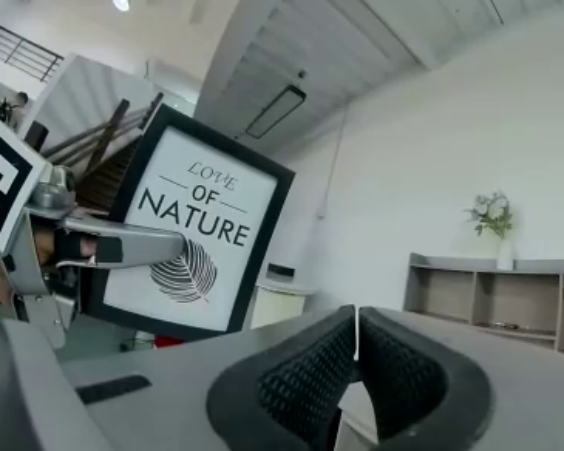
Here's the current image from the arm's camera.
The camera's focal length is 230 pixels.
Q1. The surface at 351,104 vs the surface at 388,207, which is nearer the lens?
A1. The surface at 388,207

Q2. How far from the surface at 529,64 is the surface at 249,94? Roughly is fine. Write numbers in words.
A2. Two hundred eighty-one centimetres

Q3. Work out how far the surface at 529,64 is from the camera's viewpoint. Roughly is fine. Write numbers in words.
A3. Sixty centimetres

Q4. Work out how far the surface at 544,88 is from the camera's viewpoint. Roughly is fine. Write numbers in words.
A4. Fifty-four centimetres

